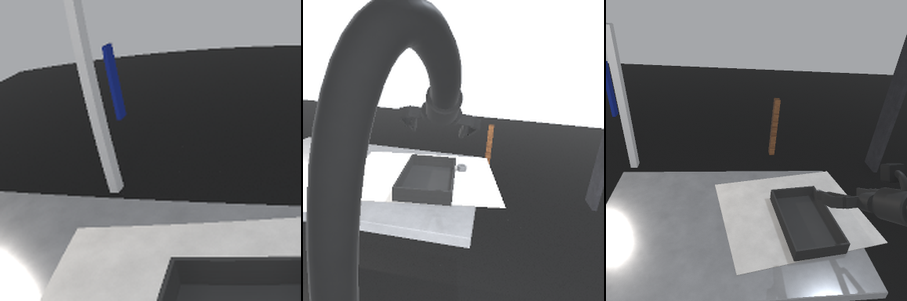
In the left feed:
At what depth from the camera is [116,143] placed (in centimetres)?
257.2

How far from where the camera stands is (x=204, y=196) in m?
1.792

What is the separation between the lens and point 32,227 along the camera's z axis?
0.616 metres

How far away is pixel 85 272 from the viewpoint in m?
0.490

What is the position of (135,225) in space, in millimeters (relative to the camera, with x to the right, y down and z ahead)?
(-23, 107, 565)

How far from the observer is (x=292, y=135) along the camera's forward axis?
7.144 feet

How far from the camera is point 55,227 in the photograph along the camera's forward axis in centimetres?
60.2

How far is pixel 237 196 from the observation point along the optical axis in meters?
1.733

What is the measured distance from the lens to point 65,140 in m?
2.830

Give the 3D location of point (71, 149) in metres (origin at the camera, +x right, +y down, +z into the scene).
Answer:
(-0.540, -0.009, 2.643)

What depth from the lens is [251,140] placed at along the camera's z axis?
222.3 cm
